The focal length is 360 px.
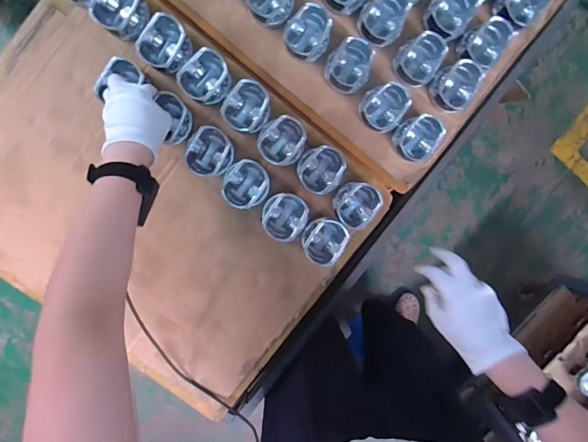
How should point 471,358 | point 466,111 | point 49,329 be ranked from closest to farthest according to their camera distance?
point 49,329
point 471,358
point 466,111

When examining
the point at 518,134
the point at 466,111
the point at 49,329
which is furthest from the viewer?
the point at 518,134

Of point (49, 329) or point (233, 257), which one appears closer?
point (49, 329)

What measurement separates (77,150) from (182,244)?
22.5cm

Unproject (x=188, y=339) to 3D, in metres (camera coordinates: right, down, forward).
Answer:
(-0.180, 0.201, 0.605)

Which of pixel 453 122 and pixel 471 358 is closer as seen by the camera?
pixel 471 358

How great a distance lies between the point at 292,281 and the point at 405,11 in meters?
0.471

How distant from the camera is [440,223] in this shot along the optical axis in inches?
51.83

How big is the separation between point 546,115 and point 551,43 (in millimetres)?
250

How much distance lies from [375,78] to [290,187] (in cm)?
23.1

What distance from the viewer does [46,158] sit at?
1.865 feet

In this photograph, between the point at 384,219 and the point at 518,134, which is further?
the point at 518,134

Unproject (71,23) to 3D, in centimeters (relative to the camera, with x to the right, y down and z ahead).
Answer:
(-34.8, -30.8, 55.5)

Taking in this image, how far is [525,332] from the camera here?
3.937 feet

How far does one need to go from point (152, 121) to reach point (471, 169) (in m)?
1.261

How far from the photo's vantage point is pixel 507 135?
4.474 ft

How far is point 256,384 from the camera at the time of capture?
71.4 cm

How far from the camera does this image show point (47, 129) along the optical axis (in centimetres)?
56.2

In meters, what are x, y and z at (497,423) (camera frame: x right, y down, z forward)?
(0.238, 0.237, 0.417)

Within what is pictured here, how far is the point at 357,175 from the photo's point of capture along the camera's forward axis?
61.9 cm

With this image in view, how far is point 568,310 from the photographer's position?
1.165 m

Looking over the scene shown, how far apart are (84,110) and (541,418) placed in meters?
0.740

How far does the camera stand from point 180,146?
1.897 ft
